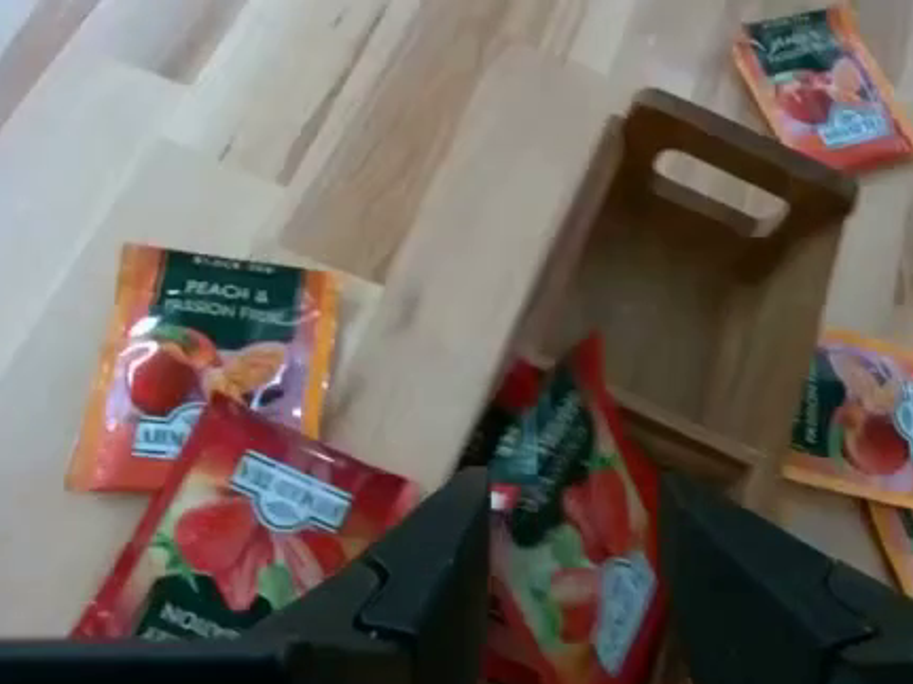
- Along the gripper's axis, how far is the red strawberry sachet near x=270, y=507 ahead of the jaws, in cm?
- 7.2 centimeters.
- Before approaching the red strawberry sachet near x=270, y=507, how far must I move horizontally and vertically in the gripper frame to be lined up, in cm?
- Left: 8.2 centimeters / down: 4.2 centimeters.
